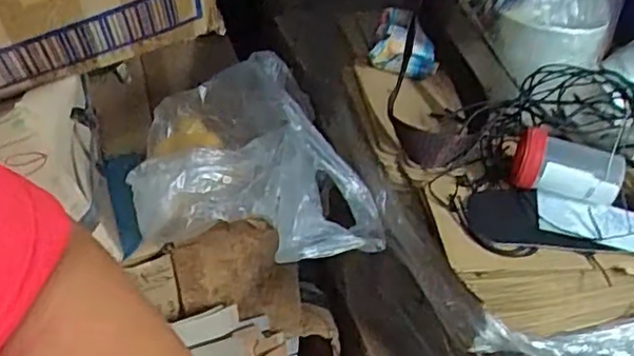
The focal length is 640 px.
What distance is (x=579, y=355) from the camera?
1.359ft

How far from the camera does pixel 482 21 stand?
1.665ft

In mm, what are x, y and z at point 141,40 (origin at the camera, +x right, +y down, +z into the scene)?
(-124, -97, 454)

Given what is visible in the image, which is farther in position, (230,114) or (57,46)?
(230,114)

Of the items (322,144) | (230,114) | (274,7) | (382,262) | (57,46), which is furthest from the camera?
(274,7)

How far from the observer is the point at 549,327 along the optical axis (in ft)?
1.39

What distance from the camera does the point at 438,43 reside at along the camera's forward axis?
1.752 feet

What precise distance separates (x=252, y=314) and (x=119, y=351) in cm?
39.6

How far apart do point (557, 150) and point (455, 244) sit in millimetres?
104

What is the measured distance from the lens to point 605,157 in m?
0.45

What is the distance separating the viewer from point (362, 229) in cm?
47.1

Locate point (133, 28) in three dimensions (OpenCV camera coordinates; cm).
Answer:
(-12.8, -10.4, 44.6)

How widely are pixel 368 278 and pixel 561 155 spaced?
0.875 feet

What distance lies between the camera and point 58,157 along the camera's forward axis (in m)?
0.43

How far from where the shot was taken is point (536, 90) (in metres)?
0.49

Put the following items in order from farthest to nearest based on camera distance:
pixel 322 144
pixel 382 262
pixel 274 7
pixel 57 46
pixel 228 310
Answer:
pixel 274 7, pixel 382 262, pixel 228 310, pixel 322 144, pixel 57 46

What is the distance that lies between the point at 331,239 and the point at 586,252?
0.17 meters

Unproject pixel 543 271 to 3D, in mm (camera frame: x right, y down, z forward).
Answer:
(148, 61, 418)

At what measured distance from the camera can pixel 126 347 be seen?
0.23 meters

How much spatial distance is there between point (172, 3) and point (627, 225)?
35.0 cm

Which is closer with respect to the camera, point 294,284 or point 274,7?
point 294,284

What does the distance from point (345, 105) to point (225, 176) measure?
0.13 meters
